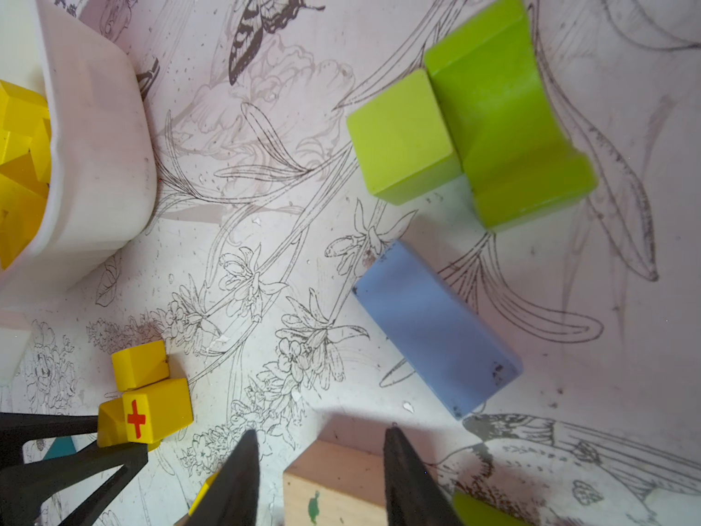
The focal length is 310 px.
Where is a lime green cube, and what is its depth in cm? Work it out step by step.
Pixel: (403, 138)
Endpoints: (356, 156), (445, 123)
Apparent span = sqrt((445 - 356)**2 + (156 - 123)**2) = 95 px
Real span ~ 3.0 cm
Distance = focal length * real span / apparent span = 310 * 3.0 / 95 = 9.8 cm
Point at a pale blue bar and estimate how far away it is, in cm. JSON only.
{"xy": [436, 330], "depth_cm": 11.5}
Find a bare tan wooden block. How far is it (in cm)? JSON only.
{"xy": [335, 498], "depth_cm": 12.2}
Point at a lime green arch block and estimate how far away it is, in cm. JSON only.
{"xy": [508, 119], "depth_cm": 10.2}
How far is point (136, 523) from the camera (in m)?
0.25
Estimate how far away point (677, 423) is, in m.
0.09
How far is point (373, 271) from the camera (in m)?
0.13
